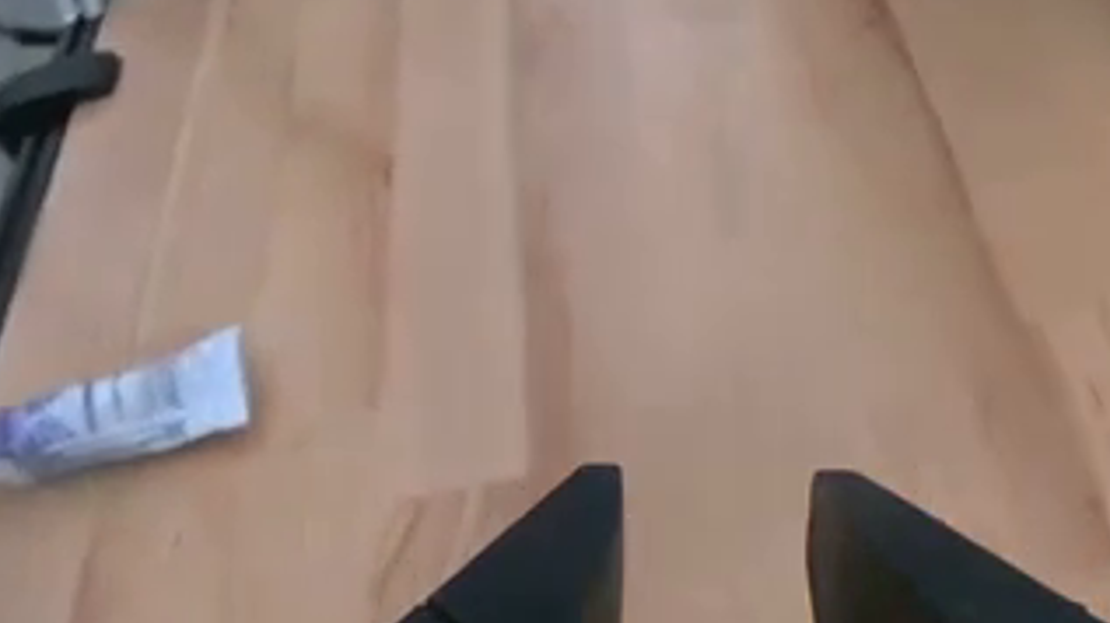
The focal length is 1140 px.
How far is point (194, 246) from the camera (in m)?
0.41
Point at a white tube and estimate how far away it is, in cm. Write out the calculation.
Location: (92, 411)
Endpoints: (77, 383), (106, 465)
Span in pixels = √((106 - 77)² + (465 - 383)²) = 87 px
True span ≈ 2.7 cm
Depth = focal length · true span / span in pixels = 1140 · 2.7 / 87 = 35.4 cm
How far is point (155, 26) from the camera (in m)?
0.51
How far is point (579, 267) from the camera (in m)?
0.36
